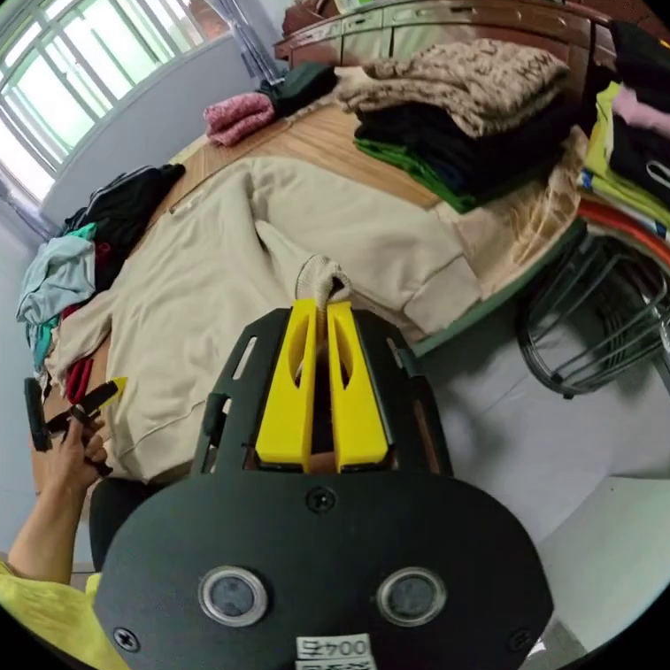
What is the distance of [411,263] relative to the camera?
0.37 m

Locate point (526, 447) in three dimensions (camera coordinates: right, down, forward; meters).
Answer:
(0.703, 0.424, 0.707)

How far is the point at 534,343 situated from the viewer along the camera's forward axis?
0.71m

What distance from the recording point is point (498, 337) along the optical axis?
34.69 inches

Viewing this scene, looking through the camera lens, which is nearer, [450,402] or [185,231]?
[185,231]

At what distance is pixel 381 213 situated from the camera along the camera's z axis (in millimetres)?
397

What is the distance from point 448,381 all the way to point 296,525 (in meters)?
0.97

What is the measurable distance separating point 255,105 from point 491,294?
1181 mm

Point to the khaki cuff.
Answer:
(323,277)

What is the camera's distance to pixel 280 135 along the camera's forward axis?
736mm

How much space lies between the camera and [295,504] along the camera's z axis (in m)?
0.05

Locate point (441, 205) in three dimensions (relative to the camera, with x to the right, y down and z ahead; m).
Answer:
(0.184, -0.215, 0.363)

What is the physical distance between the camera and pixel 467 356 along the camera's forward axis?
90.5 cm

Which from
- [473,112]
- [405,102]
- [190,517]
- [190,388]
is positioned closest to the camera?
[190,517]

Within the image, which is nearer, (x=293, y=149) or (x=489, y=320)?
(x=293, y=149)

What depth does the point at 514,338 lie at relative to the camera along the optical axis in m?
0.85

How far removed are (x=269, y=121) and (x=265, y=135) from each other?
6.44 inches

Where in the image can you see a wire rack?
(600,324)

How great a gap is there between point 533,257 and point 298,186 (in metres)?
0.53
